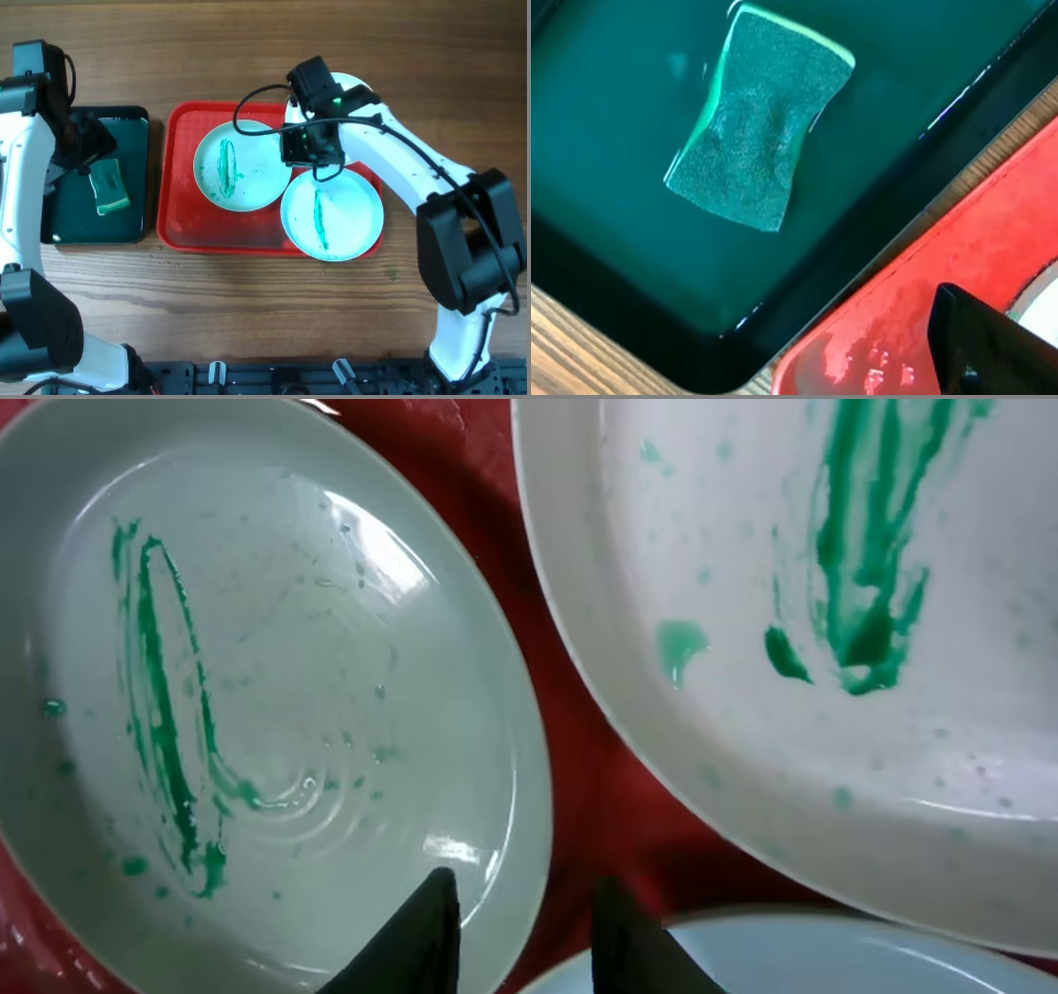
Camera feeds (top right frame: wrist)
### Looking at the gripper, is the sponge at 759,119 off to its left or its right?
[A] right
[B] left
A

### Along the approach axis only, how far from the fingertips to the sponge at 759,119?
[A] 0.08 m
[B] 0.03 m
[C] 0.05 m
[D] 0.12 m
D

